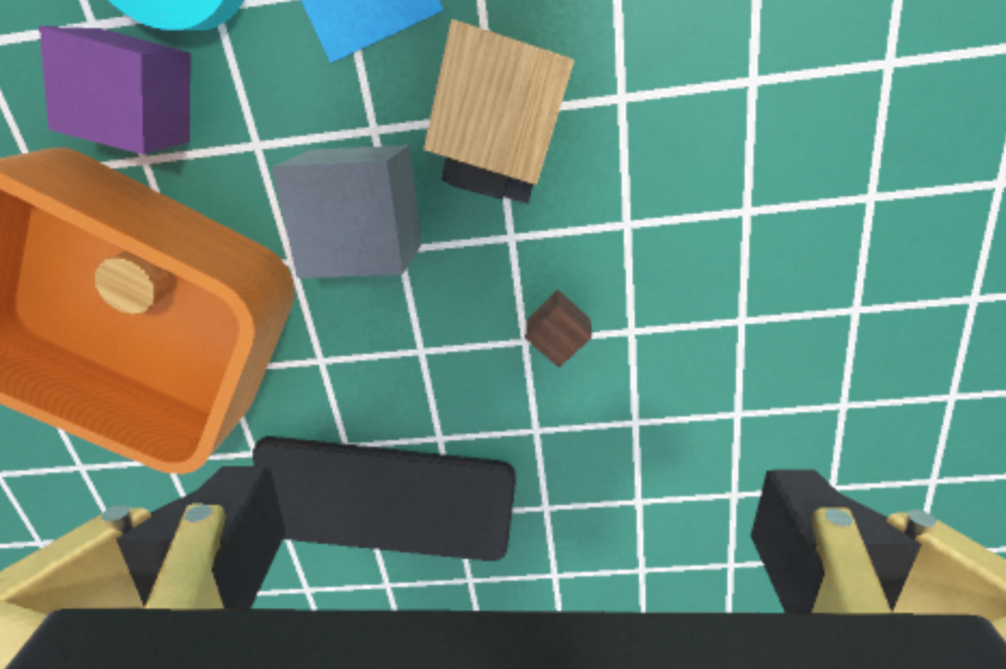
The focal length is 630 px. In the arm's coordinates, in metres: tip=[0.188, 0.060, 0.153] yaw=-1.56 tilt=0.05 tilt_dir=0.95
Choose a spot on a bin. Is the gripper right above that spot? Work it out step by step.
Bin: at (59, 331)
Spot straight below the gripper: (534, 247)
Offset right in the picture: about -0.255 m
Offset up in the picture: about -0.049 m
Picture right, in the arm's axes = (cos(yaw), sin(yaw)) = (cos(-1.56), sin(-1.56)) = (0.011, -1.000)
Picture up, in the arm's axes = (-sin(yaw), cos(yaw)) = (1.000, 0.011)
Move = offset right * picture right + offset up * picture up = -0.255 * (0.011, -1.000) + (-0.049) * (1.000, 0.011) = (-0.052, 0.254) m
New position = tip + move = (0.188, 0.060) + (-0.052, 0.254) = (0.136, 0.314) m
Length of the move = sqrt((-0.052)^2 + 0.254^2) = 0.259 m
Lined up (within 0.02 m)? 0.259 >= 0.02, so no
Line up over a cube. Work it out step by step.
Cube: at (558, 329)
Spot straight below the gripper: (534, 247)
Offset right in the picture: about 0.013 m
Offset up in the picture: about -0.032 m
Picture right, in the arm's axes = (cos(yaw), sin(yaw)) = (cos(-1.56), sin(-1.56)) = (0.011, -1.000)
Picture up, in the arm's axes = (-sin(yaw), cos(yaw)) = (1.000, 0.011)
Move = offset right * picture right + offset up * picture up = 0.013 * (0.011, -1.000) + (-0.032) * (1.000, 0.011) = (-0.032, -0.013) m
New position = tip + move = (0.188, 0.060) + (-0.032, -0.013) = (0.156, 0.047) m
Length of the move = sqrt((-0.032)^2 + (-0.013)^2) = 0.035 m
Lined up before the move (within 0.02 m)? 0.035 >= 0.02, so no
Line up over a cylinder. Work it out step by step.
Cylinder: at (132, 283)
Spot straight below the gripper: (534, 247)
Offset right in the picture: about -0.191 m
Offset up in the picture: about -0.013 m
Picture right, in the arm's axes = (cos(yaw), sin(yaw)) = (cos(-1.56), sin(-1.56)) = (0.011, -1.000)
Picture up, in the arm's axes = (-sin(yaw), cos(yaw)) = (1.000, 0.011)
Move = offset right * picture right + offset up * picture up = -0.191 * (0.011, -1.000) + (-0.013) * (1.000, 0.011) = (-0.015, 0.191) m
New position = tip + move = (0.188, 0.060) + (-0.015, 0.191) = (0.173, 0.251) m
Length of the move = sqrt((-0.015)^2 + 0.191^2) = 0.192 m
Lined up before the move (within 0.02 m)? 0.192 >= 0.02, so no
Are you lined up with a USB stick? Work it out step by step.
USB stick: at (484, 182)
Spot straight below the gripper: (534, 247)
Offset right in the picture: about -0.024 m
Offset up in the picture: about 0.033 m
Picture right, in the arm's axes = (cos(yaw), sin(yaw)) = (cos(-1.56), sin(-1.56)) = (0.011, -1.000)
Picture up, in the arm's axes = (-sin(yaw), cos(yaw)) = (1.000, 0.011)
Move = offset right * picture right + offset up * picture up = -0.024 * (0.011, -1.000) + 0.033 * (1.000, 0.011) = (0.033, 0.024) m
New position = tip + move = (0.188, 0.060) + (0.033, 0.024) = (0.221, 0.084) m
Length of the move = sqrt(0.033^2 + 0.024^2) = 0.041 m
Lined up (within 0.02 m)? 0.041 >= 0.02, so no
